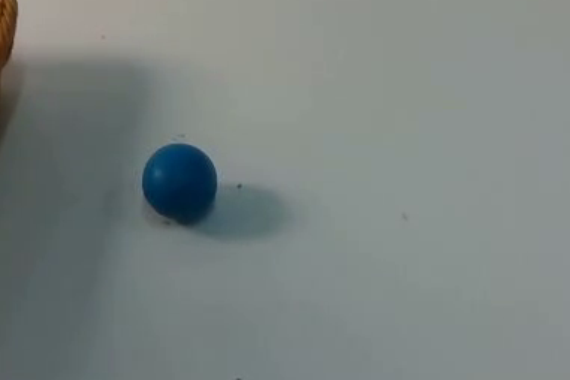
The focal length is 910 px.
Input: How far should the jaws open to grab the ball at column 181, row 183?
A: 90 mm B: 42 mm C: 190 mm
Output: B
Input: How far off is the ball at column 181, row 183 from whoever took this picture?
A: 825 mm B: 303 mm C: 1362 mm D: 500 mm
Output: D
